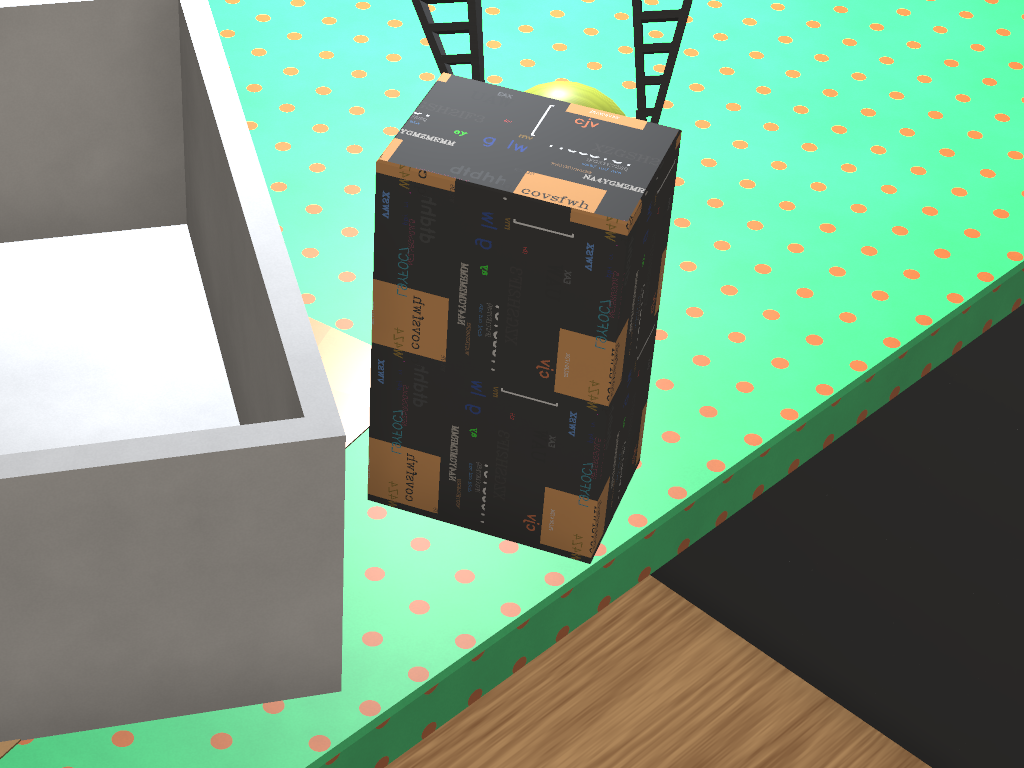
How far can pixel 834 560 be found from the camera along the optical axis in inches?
77.69

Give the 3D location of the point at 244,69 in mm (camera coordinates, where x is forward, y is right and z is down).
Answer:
(1116, -133, -156)

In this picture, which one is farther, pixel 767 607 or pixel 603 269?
pixel 767 607

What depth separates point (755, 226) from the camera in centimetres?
103.7

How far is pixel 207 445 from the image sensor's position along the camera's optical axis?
71.4 cm

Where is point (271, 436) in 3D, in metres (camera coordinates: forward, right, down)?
(0.720, -0.077, 0.017)

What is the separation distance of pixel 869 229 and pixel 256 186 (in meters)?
0.336

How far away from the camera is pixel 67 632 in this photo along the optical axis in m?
0.745

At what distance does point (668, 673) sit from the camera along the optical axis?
2072mm

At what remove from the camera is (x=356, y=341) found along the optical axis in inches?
37.47

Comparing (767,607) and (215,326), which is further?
(767,607)

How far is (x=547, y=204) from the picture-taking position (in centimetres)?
76.2

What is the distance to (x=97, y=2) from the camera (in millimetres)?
926

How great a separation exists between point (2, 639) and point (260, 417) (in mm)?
142

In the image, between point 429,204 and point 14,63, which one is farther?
point 14,63

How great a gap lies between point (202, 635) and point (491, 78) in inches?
17.44

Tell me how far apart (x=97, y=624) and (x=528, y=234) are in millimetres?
196
